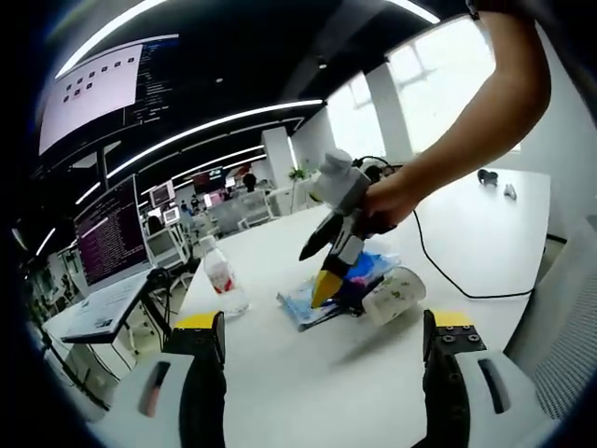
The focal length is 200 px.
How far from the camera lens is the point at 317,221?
91.3cm

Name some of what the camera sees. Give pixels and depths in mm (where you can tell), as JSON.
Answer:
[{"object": "white table", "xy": [308, 392], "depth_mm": 188}, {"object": "white roll", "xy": [396, 294], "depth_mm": 256}, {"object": "blue-printed plastic packet", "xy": [300, 306], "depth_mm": 355}, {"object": "clear water bottle", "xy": [222, 280]}, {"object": "black cable", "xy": [445, 273]}]

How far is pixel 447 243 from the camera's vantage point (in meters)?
0.43

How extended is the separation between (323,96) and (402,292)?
5.09 meters

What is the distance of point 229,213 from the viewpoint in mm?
3002

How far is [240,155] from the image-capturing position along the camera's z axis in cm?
557.2

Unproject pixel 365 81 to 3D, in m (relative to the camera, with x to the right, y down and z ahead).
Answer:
(0.869, -2.819, 2.889)

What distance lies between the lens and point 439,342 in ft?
0.23

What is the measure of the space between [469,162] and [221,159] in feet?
21.29

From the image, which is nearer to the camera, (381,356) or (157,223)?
(381,356)

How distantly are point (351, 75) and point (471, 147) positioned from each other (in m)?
4.22

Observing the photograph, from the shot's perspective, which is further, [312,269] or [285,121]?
[285,121]

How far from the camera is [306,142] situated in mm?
5902

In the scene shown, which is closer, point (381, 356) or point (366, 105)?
point (381, 356)

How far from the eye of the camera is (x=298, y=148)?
6497mm

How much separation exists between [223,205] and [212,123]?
80.48 inches

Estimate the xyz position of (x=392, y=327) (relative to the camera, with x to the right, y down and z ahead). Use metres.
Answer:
(0.111, 0.146, 0.260)

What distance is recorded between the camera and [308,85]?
333.8 cm
